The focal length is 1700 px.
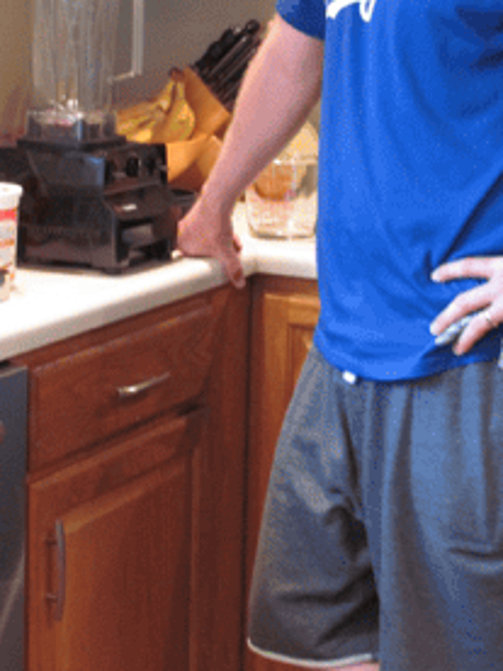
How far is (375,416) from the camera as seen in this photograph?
1924mm

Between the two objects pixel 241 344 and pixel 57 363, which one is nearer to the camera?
pixel 57 363

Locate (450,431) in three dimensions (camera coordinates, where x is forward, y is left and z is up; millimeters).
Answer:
(1865, -216, -104)

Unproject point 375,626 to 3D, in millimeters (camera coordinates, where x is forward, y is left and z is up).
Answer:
(2085, -149, -350)

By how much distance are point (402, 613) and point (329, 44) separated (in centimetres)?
65

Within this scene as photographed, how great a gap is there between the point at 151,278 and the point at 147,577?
1.36 ft

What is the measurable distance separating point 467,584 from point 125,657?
62cm

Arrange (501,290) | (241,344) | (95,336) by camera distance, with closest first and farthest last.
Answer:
1. (501,290)
2. (95,336)
3. (241,344)

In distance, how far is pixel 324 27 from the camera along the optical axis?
7.02ft

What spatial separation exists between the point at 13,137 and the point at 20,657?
1149 mm

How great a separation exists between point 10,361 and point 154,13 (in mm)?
1333

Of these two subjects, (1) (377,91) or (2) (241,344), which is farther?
(2) (241,344)

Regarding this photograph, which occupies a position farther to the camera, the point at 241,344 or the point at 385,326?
the point at 241,344

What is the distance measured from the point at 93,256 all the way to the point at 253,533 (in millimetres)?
559

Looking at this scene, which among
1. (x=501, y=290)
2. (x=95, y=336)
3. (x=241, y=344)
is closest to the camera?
(x=501, y=290)

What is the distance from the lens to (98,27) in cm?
263

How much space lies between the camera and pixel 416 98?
1833mm

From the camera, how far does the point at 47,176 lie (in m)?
2.33

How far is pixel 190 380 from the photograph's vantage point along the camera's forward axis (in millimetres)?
2387

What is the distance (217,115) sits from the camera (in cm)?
276

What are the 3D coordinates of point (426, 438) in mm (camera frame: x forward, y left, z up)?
(1879, -191, -112)

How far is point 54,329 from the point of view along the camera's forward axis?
6.66 feet

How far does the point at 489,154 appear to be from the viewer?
5.96 ft
